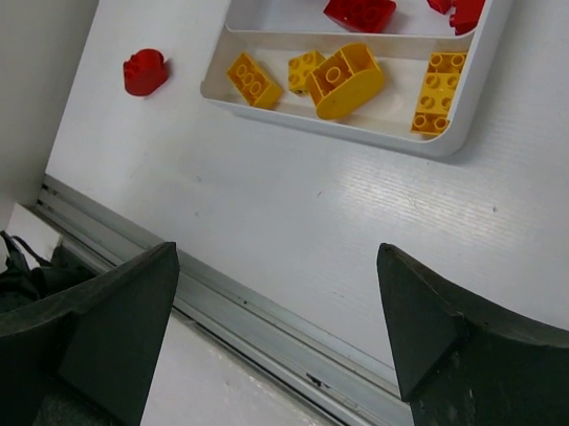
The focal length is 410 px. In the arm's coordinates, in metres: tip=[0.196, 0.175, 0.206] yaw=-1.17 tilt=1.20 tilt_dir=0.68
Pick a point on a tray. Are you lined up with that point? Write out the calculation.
Tray: pixel (269, 14)
Going straight down, the gripper lands at: (441, 276)
Offset right in the picture ~ -0.154 m
Offset up in the picture ~ 0.285 m
Picture right, in the arm's axes = (cos(yaw), sin(yaw)) = (cos(-1.17), sin(-1.17)) = (0.390, -0.921)
Picture up, in the arm's axes = (-sin(yaw), cos(yaw)) = (0.921, 0.390)
Move = offset right * picture right + offset up * picture up = -0.154 * (0.390, -0.921) + 0.285 * (0.921, 0.390) = (0.202, 0.253) m
New position = tip + move = (0.196, 0.175) + (0.202, 0.253) = (0.398, 0.428) m
Length of the move = sqrt(0.202**2 + 0.253**2) = 0.324 m
Lined up (within 0.02 m)? 0.324 >= 0.02, so no
